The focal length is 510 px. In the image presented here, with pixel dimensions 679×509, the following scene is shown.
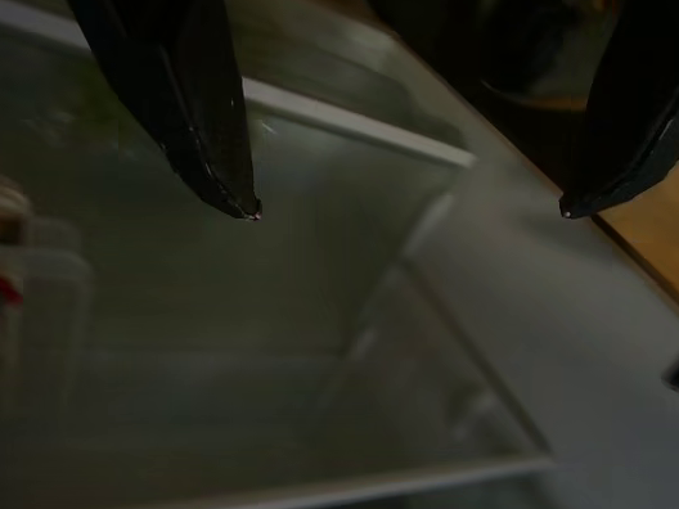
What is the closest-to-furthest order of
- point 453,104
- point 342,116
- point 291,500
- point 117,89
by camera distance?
point 117,89 → point 291,500 → point 342,116 → point 453,104

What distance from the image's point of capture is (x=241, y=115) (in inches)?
3.79

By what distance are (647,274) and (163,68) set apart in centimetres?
30.5

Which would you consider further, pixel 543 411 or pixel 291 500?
pixel 543 411

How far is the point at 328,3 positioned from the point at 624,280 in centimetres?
37.8

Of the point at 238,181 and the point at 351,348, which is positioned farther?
the point at 351,348

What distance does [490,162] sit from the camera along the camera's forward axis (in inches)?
15.76

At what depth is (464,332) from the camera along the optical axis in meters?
0.403

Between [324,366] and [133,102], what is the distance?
18.43 inches

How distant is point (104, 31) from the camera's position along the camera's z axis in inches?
2.70

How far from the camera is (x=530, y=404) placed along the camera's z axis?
343mm

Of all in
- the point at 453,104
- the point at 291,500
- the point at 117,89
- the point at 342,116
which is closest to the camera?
the point at 117,89

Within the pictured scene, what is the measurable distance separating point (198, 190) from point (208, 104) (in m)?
0.017

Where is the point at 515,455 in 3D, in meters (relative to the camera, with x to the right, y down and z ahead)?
(0.114, 0.130, 0.318)

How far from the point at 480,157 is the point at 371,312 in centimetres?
19.1

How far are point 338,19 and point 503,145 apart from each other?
210 mm

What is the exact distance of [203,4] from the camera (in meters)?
0.077

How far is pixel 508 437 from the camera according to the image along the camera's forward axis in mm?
353

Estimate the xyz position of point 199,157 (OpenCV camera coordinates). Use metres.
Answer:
(-0.023, -0.016, 0.086)

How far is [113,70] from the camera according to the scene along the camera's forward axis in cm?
7.4

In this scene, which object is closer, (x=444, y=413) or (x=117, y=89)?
(x=117, y=89)

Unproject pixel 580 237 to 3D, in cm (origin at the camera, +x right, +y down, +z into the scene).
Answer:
(16.0, -1.2, 32.9)

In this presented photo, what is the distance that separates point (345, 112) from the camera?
0.320 metres
